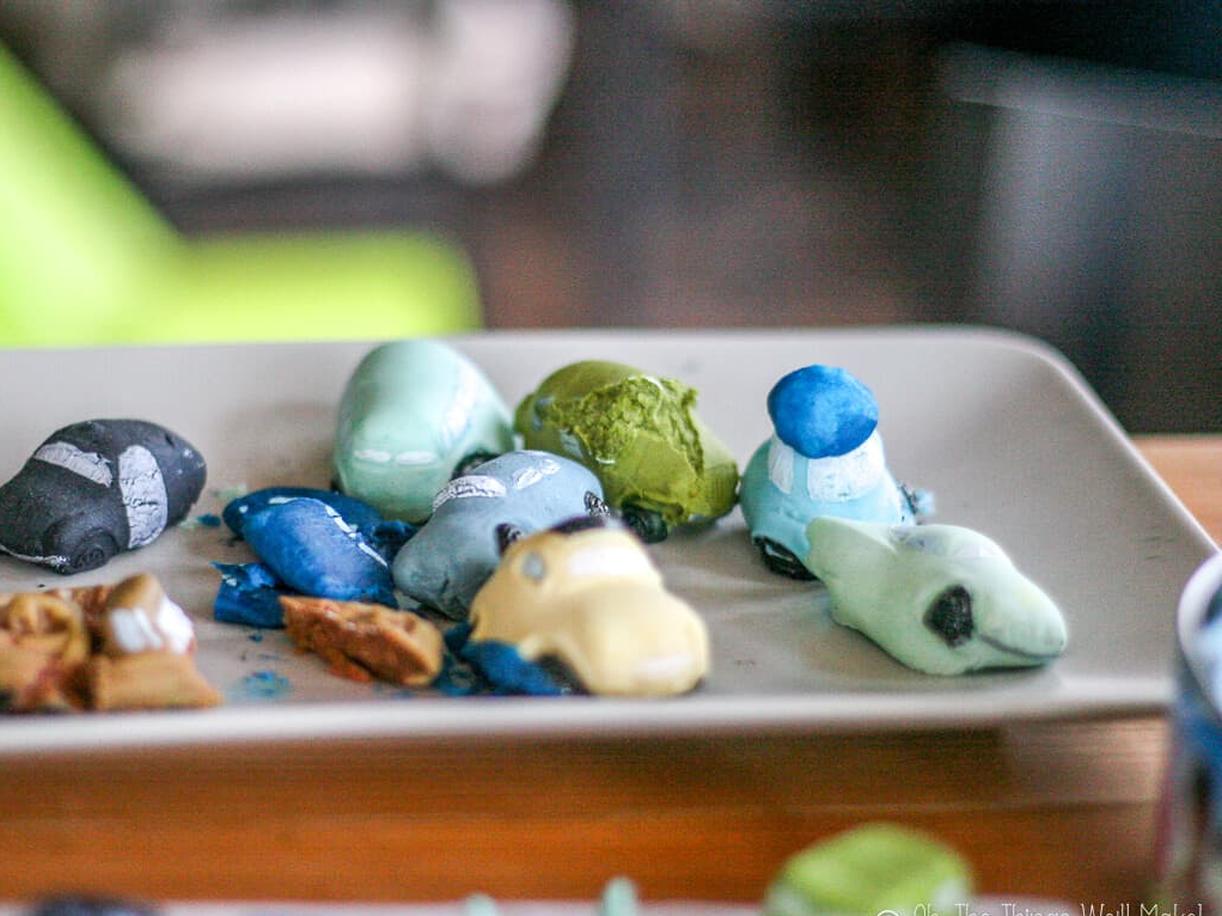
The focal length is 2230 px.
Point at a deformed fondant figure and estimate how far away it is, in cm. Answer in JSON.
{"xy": [934, 597], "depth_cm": 31.8}
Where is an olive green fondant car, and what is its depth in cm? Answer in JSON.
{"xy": [633, 444], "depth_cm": 36.8}
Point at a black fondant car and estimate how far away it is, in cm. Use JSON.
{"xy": [95, 494], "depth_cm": 35.5}
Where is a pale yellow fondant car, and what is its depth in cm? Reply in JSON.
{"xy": [591, 611], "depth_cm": 30.7}
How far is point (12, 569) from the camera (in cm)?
35.5
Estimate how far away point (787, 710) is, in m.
0.293
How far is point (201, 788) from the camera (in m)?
0.299
